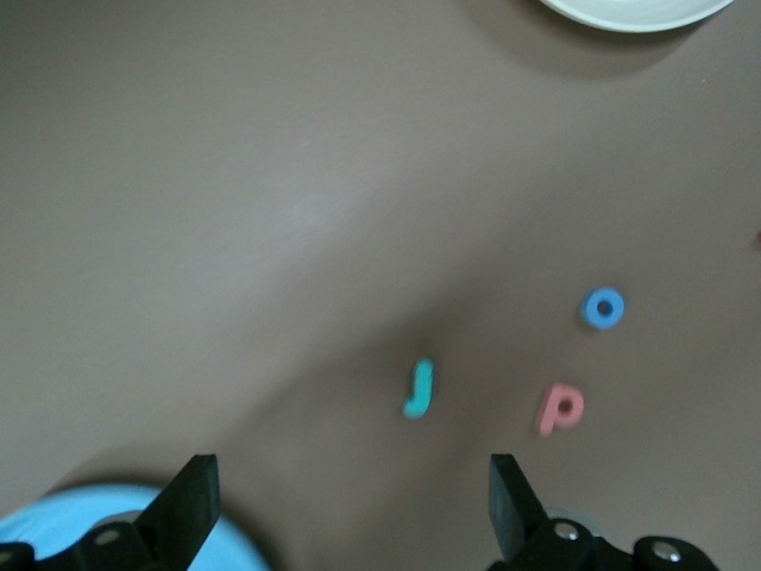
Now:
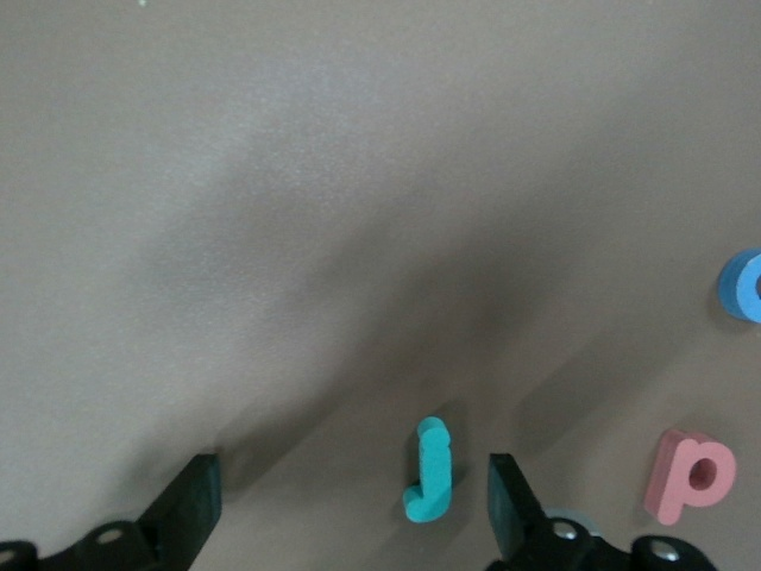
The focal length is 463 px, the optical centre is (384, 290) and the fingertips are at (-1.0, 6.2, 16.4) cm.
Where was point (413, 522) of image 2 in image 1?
[406, 418]
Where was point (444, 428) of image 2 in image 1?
[429, 366]
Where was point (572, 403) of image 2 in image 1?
[498, 363]
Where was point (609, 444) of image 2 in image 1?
[516, 387]
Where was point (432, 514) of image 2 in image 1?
[418, 414]
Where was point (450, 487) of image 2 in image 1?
[429, 399]
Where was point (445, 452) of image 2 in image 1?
[428, 379]
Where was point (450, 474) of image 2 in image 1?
[430, 391]
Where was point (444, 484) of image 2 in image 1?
[426, 398]
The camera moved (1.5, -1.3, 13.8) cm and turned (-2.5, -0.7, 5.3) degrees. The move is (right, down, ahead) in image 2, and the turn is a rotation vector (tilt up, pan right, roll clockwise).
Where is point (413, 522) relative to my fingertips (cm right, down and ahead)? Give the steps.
Same point in image 1: (406, 418)
Lens distortion: small
Without the rotation = (406, 418) rotated by (2.5, 0.7, -5.3) degrees = (422, 394)
Shift in y = 394 - 522 = -128 px
Pixels from centre = 394 - 290 = 104 px
Depth = (focal length × move down - pixels from centre × move ahead) / shift = (463 × (-1.3) - 104 × 13.8) / (-128) = (-601.9 - 1435.2) / (-128) = -2037.1 / (-128) = 15.9 cm
Right of the camera = (x - centre x) × depth / focal length = (413 - 384) × 15.9 / 463 = 1.0 cm
Down from the camera = (y - centre y) × depth / focal length = (522 - 290) × 15.9 / 463 = 8.0 cm
Offset = (right, down, depth) - fingertips = (1.0, 8.0, 15.9) - (-1.0, 6.2, 16.4) = (2.0, 1.8, -0.5) cm
Between the fingers? no
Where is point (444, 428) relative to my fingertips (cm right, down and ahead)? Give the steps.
Same point in image 1: (429, 366)
Lens distortion: small
Without the rotation = (429, 366) rotated by (2.5, 0.7, -5.3) degrees = (440, 341)
Shift in y = 341 - 428 = -87 px
Pixels from centre = 341 - 290 = 51 px
Depth = (focal length × move down - pixels from centre × move ahead) / shift = (463 × (-1.3) - 51 × 13.8) / (-87) = (-601.9 - 703.8) / (-87) = -1305.7 / (-87) = 15.0 cm
Right of the camera = (x - centre x) × depth / focal length = (444 - 384) × 15.0 / 463 = 1.9 cm
Down from the camera = (y - centre y) × depth / focal length = (428 - 290) × 15.0 / 463 = 4.5 cm
Offset = (right, down, depth) - fingertips = (1.9, 4.5, 15.0) - (-1.0, 6.2, 16.4) = (2.9, -1.7, -1.4) cm
Between the fingers? maybe
